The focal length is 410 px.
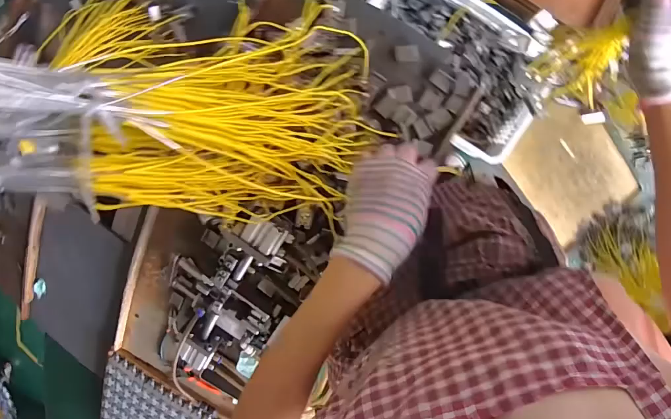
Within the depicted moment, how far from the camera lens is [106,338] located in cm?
85.3

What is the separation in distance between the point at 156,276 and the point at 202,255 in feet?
0.434

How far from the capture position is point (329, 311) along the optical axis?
1.193ft

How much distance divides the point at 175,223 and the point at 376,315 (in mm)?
492

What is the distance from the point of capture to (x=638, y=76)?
27.1cm

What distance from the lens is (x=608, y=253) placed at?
3.221 feet

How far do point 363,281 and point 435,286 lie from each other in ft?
0.290

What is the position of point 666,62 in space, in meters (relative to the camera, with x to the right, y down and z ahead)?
(0.264, -0.137, 0.239)

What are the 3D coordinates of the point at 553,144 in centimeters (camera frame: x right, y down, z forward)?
(74.6, -24.8, 126.2)

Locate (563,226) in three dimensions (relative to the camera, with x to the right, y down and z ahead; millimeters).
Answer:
(855, 49, 1361)

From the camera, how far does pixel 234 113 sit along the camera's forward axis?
0.412 metres

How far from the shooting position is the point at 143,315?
778mm

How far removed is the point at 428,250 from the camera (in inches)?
16.69

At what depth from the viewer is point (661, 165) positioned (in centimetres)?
27.3

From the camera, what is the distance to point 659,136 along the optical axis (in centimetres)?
26.9
